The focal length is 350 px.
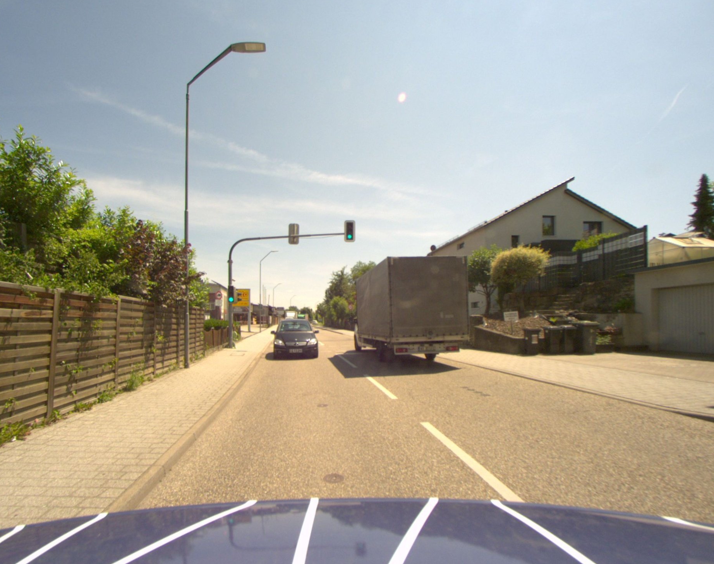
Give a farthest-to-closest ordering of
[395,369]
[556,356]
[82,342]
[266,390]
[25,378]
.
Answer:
[556,356] > [395,369] > [266,390] > [82,342] > [25,378]

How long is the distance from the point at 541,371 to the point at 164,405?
923cm

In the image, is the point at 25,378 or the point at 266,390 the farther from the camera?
the point at 266,390

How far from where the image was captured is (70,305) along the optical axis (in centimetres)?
466

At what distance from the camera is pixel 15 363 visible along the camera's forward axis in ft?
11.9

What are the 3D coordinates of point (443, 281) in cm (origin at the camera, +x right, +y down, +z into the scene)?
(218, 4, 973)

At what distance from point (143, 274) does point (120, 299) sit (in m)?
0.81

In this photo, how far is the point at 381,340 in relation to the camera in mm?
10937

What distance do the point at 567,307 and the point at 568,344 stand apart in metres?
4.85

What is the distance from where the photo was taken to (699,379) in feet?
27.2

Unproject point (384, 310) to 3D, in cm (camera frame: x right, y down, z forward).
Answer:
(73, 86, 1051)

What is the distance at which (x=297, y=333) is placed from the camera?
1397cm

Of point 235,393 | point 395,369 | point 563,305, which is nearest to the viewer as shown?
point 235,393

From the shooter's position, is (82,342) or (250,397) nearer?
(82,342)

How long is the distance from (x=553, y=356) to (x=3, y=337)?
1385 centimetres

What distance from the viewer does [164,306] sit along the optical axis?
7.83 metres

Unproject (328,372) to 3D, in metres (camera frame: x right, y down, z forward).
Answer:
(-0.93, 2.79, 10.47)

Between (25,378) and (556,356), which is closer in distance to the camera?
(25,378)

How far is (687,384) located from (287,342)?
1074 centimetres

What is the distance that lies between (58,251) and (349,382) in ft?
22.9

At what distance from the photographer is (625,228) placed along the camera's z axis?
28.7 meters

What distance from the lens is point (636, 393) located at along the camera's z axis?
23.3ft

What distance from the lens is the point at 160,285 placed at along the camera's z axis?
7.74 meters
